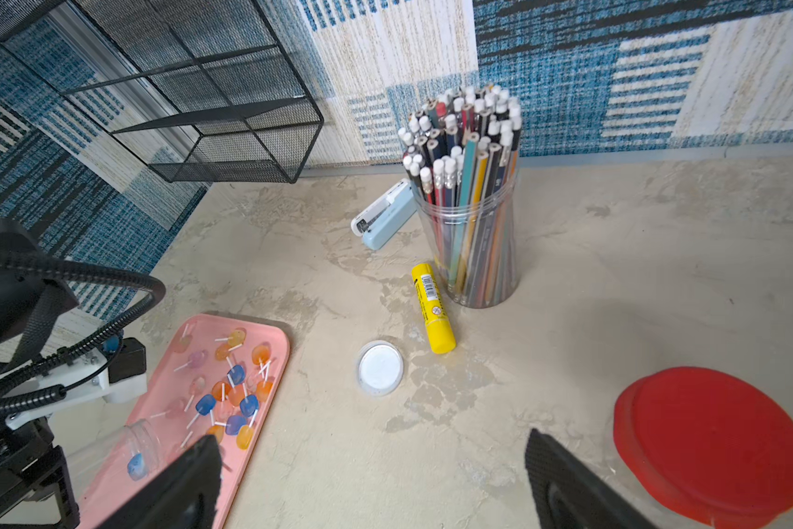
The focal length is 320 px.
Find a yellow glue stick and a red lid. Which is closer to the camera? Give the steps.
Yellow glue stick: at (442, 337), depth ≈ 32.2 cm
Red lid: at (710, 445), depth ≈ 16.0 cm
Compare the depths: 16.0 < 32.2
Closer to the camera: red lid
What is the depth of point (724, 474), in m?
0.153
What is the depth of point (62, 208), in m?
0.558
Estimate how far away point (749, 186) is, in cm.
30.9
